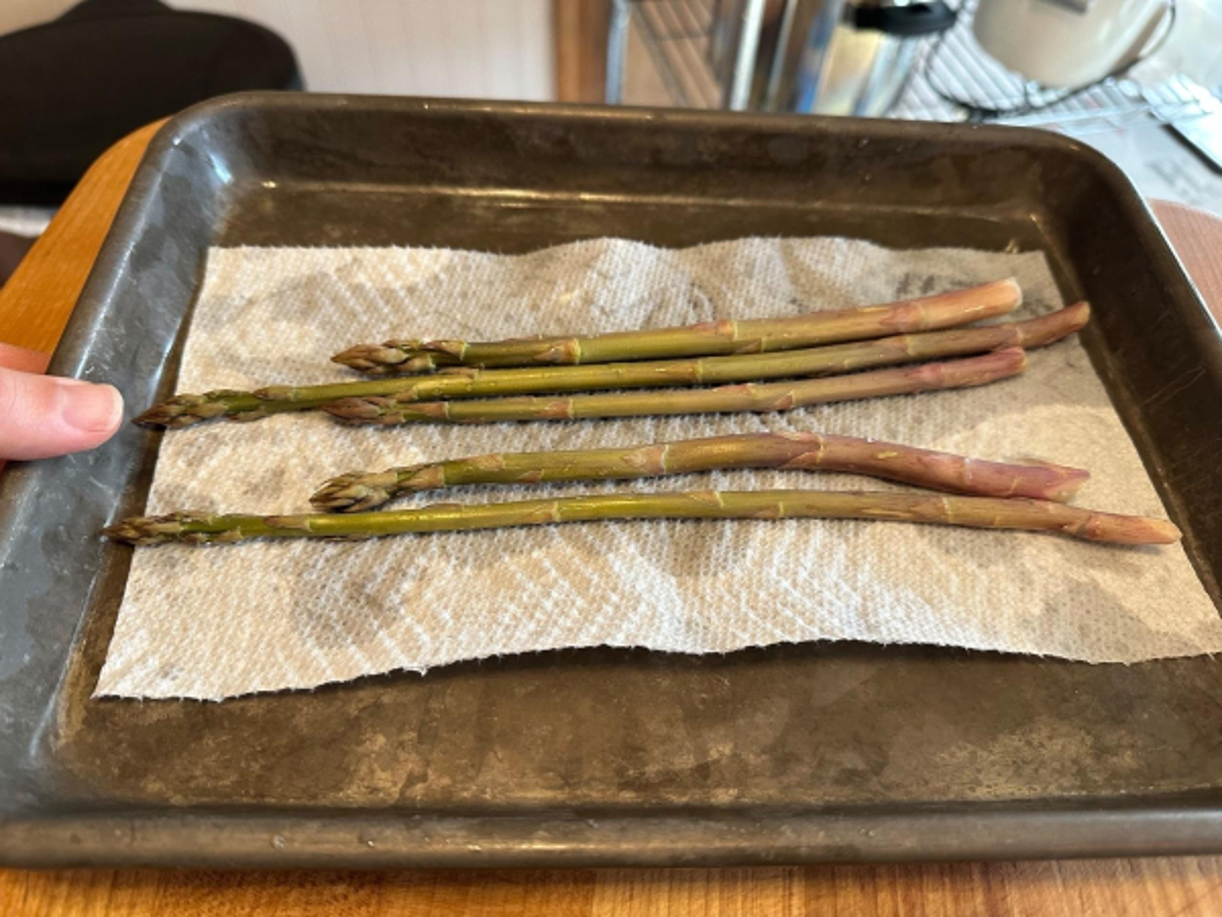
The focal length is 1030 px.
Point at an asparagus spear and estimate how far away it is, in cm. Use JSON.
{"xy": [656, 508], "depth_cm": 26.1}
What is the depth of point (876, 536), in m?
0.264
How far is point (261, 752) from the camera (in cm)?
23.3
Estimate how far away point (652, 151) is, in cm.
32.1
